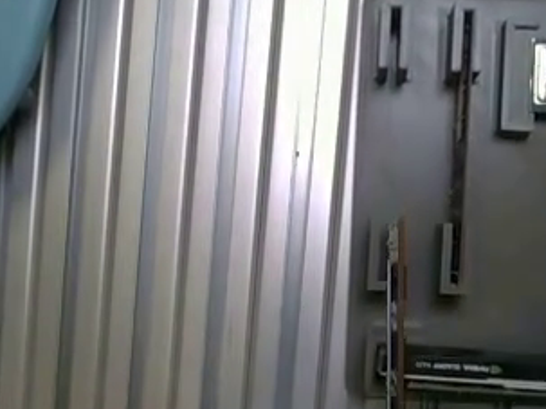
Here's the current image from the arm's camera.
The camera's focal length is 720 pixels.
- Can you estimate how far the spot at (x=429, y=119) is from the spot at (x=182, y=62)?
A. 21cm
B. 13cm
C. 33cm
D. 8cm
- B
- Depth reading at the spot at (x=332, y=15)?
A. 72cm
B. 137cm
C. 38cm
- C
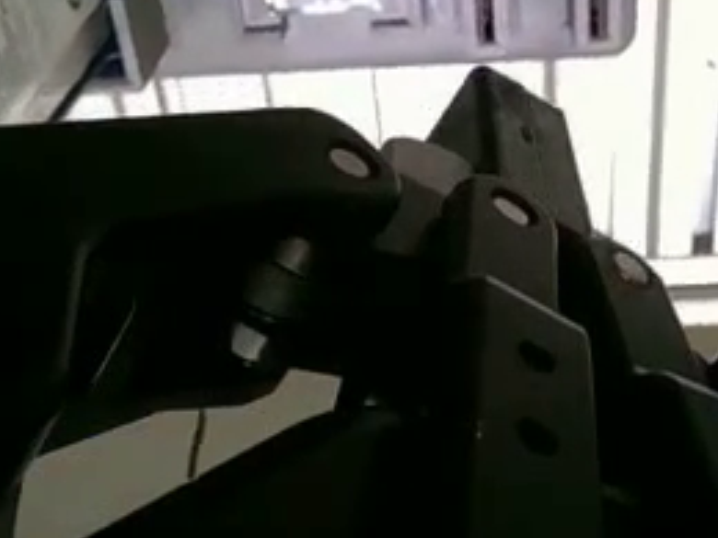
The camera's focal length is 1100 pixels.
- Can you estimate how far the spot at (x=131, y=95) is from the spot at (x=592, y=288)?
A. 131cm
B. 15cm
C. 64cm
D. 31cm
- D
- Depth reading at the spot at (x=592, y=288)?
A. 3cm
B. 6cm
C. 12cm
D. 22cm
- C
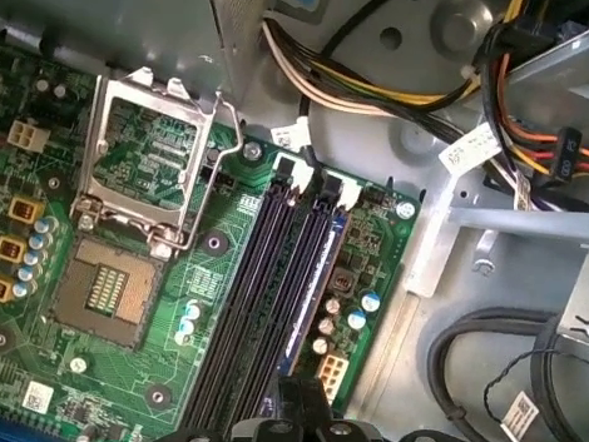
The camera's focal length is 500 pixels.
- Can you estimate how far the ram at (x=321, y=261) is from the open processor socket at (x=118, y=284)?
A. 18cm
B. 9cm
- B
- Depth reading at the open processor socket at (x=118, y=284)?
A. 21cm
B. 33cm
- A
